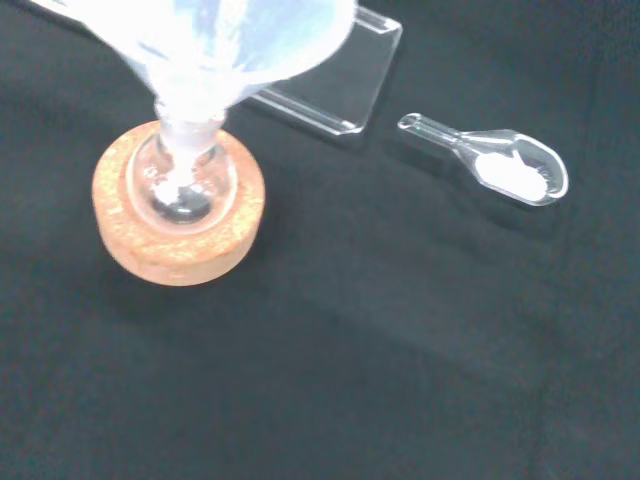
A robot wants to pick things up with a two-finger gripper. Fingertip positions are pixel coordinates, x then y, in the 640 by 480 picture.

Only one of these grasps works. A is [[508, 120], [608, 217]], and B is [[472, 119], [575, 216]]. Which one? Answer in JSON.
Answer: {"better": "B", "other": "slips"}

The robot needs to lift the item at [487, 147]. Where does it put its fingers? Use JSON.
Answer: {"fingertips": [[508, 198], [519, 129]]}

